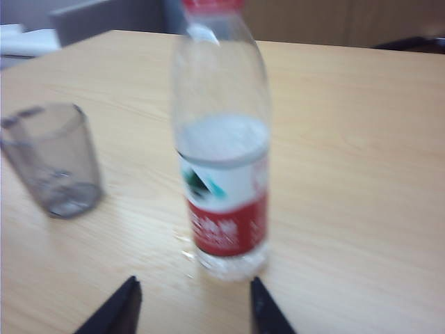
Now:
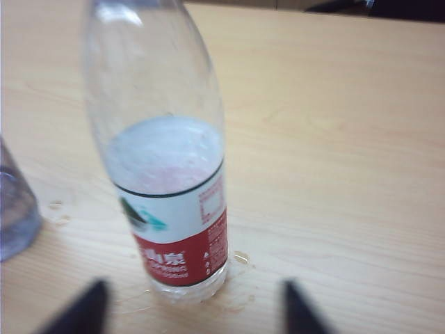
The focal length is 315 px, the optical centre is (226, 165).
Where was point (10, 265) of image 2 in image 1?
[71, 223]
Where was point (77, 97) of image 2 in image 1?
[147, 108]
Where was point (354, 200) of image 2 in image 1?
[377, 212]
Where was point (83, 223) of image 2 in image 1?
[131, 200]
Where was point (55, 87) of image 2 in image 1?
[132, 99]
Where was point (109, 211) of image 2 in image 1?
[154, 194]
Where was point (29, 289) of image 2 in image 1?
[81, 242]
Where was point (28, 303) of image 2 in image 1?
[79, 251]
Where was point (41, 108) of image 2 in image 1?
[118, 113]
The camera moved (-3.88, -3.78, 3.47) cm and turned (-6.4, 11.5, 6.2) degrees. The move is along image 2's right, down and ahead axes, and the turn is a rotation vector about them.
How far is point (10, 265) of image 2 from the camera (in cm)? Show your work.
In image 1: (71, 223)
Lens distortion: small
With the camera's turn undone = (71, 223) rotated by (6.4, -11.5, -6.2) degrees = (-7, 214)
Parallax in y = 214 − 265 = -51 px
Pixels from centre = 214 − 165 = 49 px
Depth = (focal length × move down − pixels from centre × move ahead) ÷ parallax = (315 × (-3.78) − 49 × 3.47) ÷ (-51) = (-1190.7 − 170.03) ÷ (-51) = -1360.73 ÷ (-51) = 26.7 cm
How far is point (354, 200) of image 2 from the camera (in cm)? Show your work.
In image 1: (377, 212)
Lens distortion: small
With the camera's turn undone = (377, 212) rotated by (6.4, -11.5, -6.2) degrees = (306, 162)
Parallax in x = 306 − 354 = -48 px
Pixels from centre = 306 − 226 = 80 px
Depth = (focal length × move right − pixels from centre × move ahead) ÷ parallax = (315 × (-3.88) − 80 × 3.47) ÷ (-48) = (-1222.2 − 277.6) ÷ (-48) = -1499.8 ÷ (-48) = 31.2 cm
